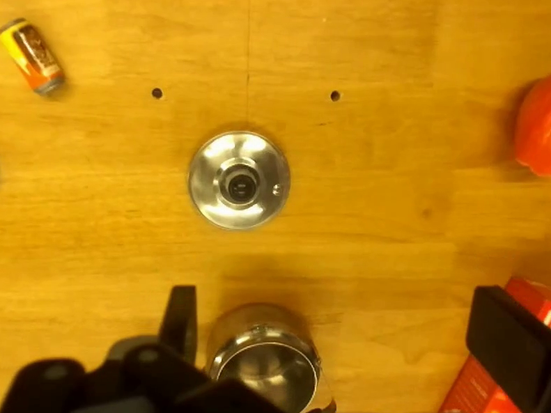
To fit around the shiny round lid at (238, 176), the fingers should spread 9 centimeters.
